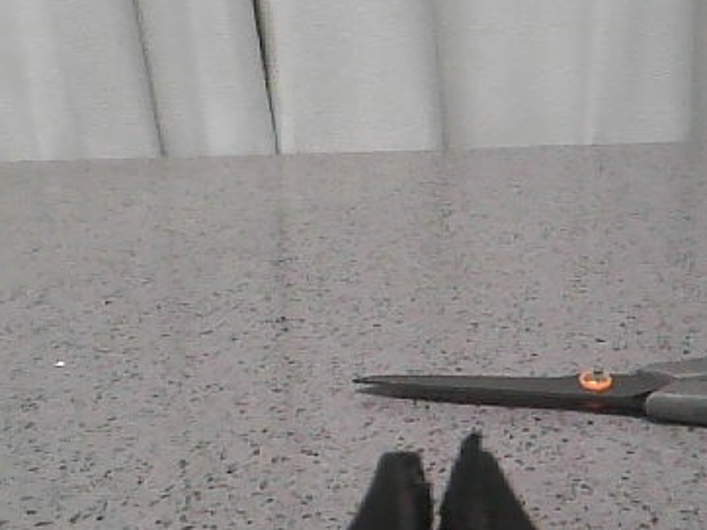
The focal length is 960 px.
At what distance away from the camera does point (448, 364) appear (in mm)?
349

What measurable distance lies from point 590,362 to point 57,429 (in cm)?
18.3

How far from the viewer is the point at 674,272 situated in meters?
0.413

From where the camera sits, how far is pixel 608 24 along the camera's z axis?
0.568m

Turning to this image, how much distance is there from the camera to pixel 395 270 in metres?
0.431

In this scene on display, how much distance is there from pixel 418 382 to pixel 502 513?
23.0 centimetres

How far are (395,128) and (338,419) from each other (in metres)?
0.320

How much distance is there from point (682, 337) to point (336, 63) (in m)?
0.309

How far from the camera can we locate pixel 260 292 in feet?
1.375

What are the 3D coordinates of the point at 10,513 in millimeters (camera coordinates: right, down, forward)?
(-96, 70, 286)

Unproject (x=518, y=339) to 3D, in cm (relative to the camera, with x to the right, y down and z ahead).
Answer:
(6.3, 2.8, 36.3)

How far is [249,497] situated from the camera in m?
0.283

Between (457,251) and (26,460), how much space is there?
8.43 inches

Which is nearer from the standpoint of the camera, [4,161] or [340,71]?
[340,71]

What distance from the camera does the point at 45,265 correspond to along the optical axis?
463 mm

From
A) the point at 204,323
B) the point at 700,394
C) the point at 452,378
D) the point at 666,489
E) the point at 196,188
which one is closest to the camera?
the point at 666,489

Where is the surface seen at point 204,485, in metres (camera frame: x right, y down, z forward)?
(-0.044, 0.065, 0.291)

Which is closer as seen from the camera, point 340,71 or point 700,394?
point 700,394

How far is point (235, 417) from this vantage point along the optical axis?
0.324 metres

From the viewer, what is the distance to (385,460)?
0.112 meters

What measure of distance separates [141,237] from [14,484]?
0.204 meters

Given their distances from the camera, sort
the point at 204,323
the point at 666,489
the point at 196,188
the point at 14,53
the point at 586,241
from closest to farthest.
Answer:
the point at 666,489, the point at 204,323, the point at 586,241, the point at 196,188, the point at 14,53
